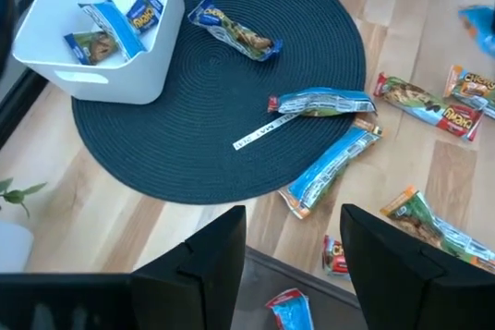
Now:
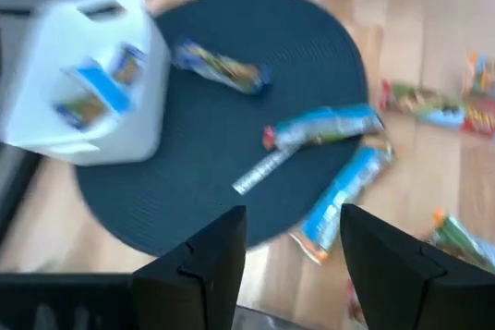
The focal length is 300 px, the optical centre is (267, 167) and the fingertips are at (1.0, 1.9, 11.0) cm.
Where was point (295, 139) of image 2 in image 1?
[295, 108]
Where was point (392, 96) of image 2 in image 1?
[385, 86]
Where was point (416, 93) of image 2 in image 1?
[406, 88]
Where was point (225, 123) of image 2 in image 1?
[230, 83]
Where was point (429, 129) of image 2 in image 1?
[412, 120]
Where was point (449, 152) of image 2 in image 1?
[425, 142]
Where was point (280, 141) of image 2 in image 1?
[280, 108]
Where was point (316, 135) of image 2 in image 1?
[314, 108]
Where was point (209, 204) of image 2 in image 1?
[204, 154]
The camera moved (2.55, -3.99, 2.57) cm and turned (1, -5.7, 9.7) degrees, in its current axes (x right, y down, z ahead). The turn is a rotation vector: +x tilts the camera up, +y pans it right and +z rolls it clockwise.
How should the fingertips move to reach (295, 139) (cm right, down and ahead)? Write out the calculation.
Same point in image 1: (295, 108)
Lens distortion: small
Corrected for the turn = (295, 108) rotated by (-1, 5.7, -9.7) degrees = (315, 106)
Shift in y = 106 - 139 = -33 px
Pixels from centre = 106 - 167 = -61 px
Depth = (focal length * move down - pixels from centre * move ahead) / shift = (300 * (-3.99) - (-61) * 2.57) / (-33) = (-1197 - (-156.77)) / (-33) = -1040.23 / (-33) = 31.5 cm
Right of the camera = (x - centre x) * depth / focal length = (295 - 267) * 31.5 / 300 = 2.9 cm
Down from the camera = (y - centre y) * depth / focal length = (139 - 167) * 31.5 / 300 = -2.9 cm
Offset = (right, down, depth) - fingertips = (2.9, -2.9, 31.5) - (1.0, 1.9, 11.0) = (1.9, -4.8, 20.5) cm
Between the fingers? no
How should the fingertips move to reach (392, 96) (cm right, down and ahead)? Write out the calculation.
Same point in image 1: (385, 86)
Lens distortion: small
Corrected for the turn = (385, 86) rotated by (-1, 5.7, -9.7) degrees = (404, 66)
Shift in y = 66 - 96 = -30 px
Pixels from centre = 66 - 167 = -101 px
Depth = (focal length * move down - pixels from centre * move ahead) / shift = (300 * (-3.99) - (-101) * 2.57) / (-30) = (-1197 - (-259.57)) / (-30) = -937.43 / (-30) = 31.2 cm
Right of the camera = (x - centre x) * depth / focal length = (392 - 267) * 31.2 / 300 = 13.0 cm
Down from the camera = (y - centre y) * depth / focal length = (96 - 167) * 31.2 / 300 = -7.4 cm
Offset = (right, down, depth) - fingertips = (13.0, -7.4, 31.2) - (1.0, 1.9, 11.0) = (12.0, -9.3, 20.2) cm
Between the fingers? no
